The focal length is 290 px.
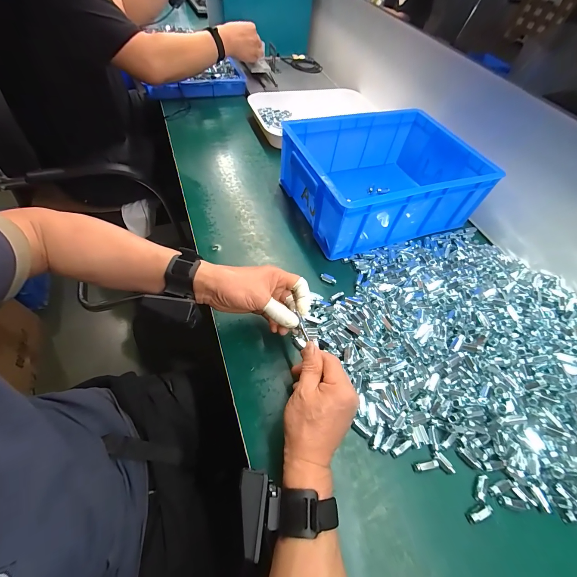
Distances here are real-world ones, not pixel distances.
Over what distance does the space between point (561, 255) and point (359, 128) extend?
0.440 metres

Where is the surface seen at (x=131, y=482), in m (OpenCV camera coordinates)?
(-0.216, 0.268, 0.396)

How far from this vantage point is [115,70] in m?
0.682

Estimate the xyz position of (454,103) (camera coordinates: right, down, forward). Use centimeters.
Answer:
(36.3, -40.4, 62.8)

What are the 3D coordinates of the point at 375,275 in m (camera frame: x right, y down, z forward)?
(0.150, -0.023, 0.494)

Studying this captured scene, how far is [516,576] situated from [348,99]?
1025mm

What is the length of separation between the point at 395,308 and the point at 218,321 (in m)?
0.269

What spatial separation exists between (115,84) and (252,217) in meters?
0.528

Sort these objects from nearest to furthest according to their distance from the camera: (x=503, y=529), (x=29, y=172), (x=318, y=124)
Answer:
1. (x=503, y=529)
2. (x=318, y=124)
3. (x=29, y=172)

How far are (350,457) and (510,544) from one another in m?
0.188

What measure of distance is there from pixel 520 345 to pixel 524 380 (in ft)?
0.154

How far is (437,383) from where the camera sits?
1.243 feet

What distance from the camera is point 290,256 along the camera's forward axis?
0.520 metres

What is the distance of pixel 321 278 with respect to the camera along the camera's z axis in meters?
0.493

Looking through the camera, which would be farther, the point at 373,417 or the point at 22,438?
the point at 373,417

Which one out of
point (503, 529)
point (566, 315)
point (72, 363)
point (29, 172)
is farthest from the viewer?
point (72, 363)

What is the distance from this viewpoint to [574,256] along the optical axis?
18.85 inches

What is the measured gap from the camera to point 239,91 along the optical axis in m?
0.854

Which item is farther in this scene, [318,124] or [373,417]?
[318,124]

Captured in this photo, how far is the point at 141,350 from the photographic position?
124.3cm

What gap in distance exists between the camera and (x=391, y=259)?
51.5 cm

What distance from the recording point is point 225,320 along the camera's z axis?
1.417 feet

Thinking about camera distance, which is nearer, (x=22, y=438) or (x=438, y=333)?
(x=22, y=438)
